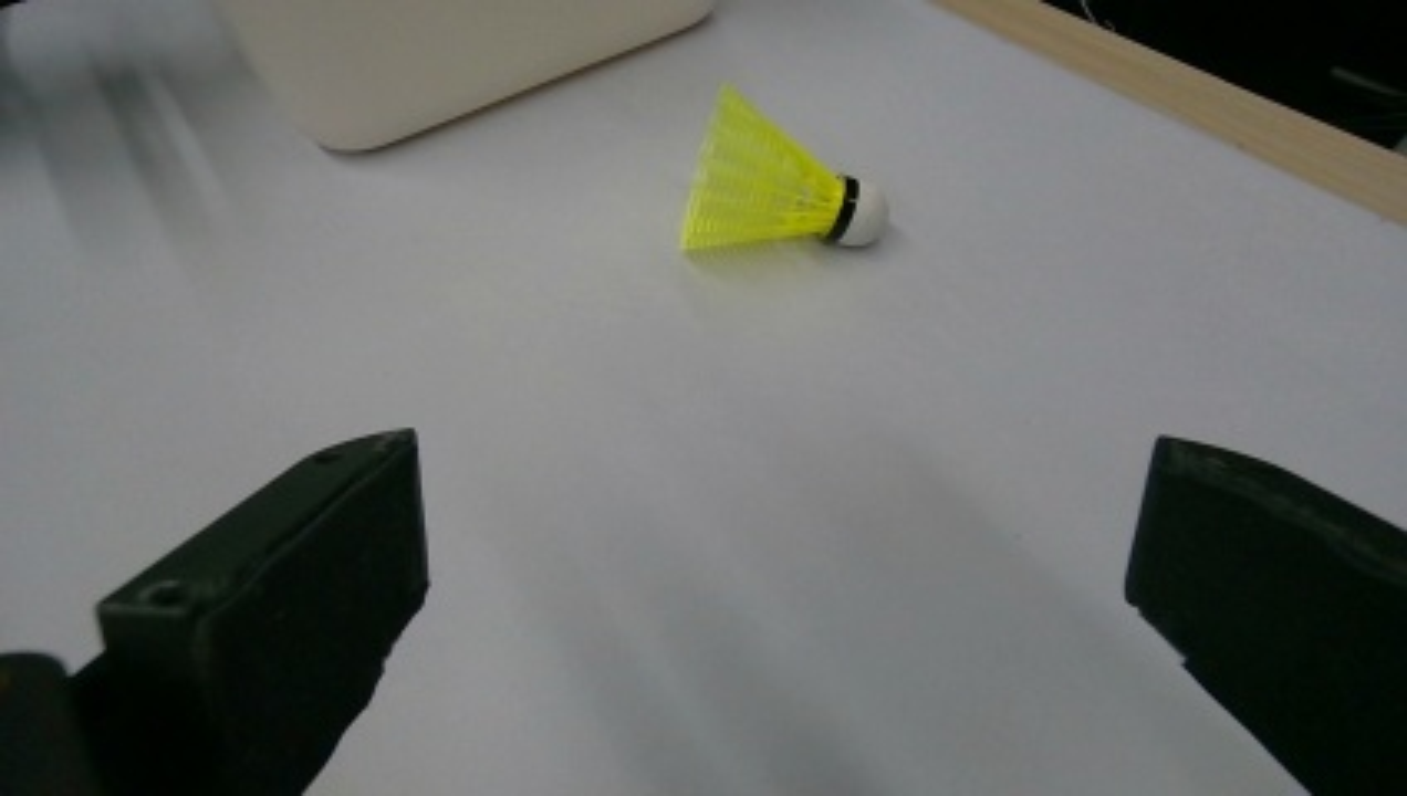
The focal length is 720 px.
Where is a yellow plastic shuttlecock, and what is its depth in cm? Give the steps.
Location: (768, 194)
Edge pixels: (697, 166), (887, 211)
Apparent span = sqrt((887 - 697)^2 + (211 - 166)^2) = 195 px
Physical span ≈ 7.9 cm
Distance from the camera = focal length * physical span / apparent span = 720 * 7.9 / 195 = 29.2 cm
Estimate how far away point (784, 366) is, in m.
0.261
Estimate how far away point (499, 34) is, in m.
0.335
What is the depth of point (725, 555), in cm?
21.8
